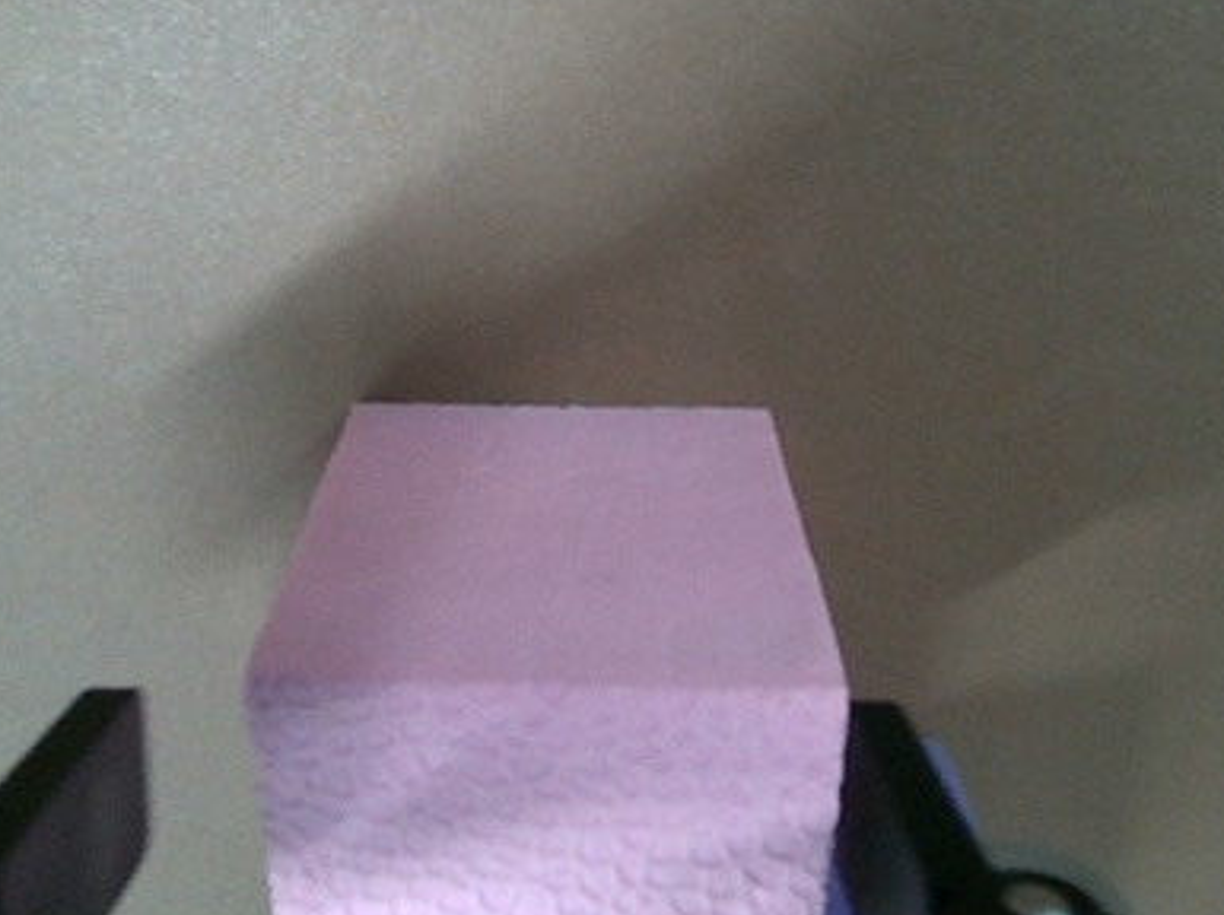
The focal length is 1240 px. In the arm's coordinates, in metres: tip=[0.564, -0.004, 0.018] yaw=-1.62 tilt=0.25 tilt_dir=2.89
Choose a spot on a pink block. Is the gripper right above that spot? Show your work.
Pink block: pixel (551, 719)
Going straight down, the gripper lands at: (492, 768)
Offset right in the image ≈ 0.010 m
Offset up in the image ≈ 0.035 m
Image right, in the arm's axes = (cos(yaw), sin(yaw)) = (cos(-1.62), sin(-1.62)) = (-0.049, -0.999)
Image up, in the arm's axes = (-sin(yaw), cos(yaw)) = (0.999, -0.049)
Move = offset right * image right + offset up * image up = 0.010 * (-0.049, -0.999) + 0.035 * (0.999, -0.049) = (0.034, -0.012) m
New position = tip + move = (0.564, -0.004) + (0.034, -0.012) = (0.598, -0.016) m
Length of the move = sqrt(0.034^2 + (-0.012)^2) = 0.036 m
Lined up (within 0.02 m)? 0.036 >= 0.02, so no
